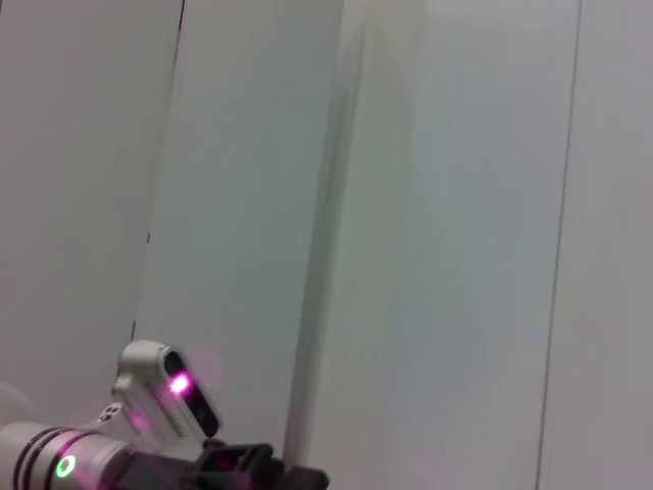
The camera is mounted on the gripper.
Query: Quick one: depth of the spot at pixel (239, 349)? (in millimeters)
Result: 1490 mm
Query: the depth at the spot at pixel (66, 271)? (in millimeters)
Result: 1492 mm
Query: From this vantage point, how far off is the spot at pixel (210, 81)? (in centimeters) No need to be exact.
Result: 148 cm
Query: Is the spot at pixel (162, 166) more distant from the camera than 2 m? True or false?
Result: False
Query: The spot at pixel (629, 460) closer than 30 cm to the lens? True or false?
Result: False
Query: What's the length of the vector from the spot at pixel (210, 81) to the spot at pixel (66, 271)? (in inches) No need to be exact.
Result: 22 in
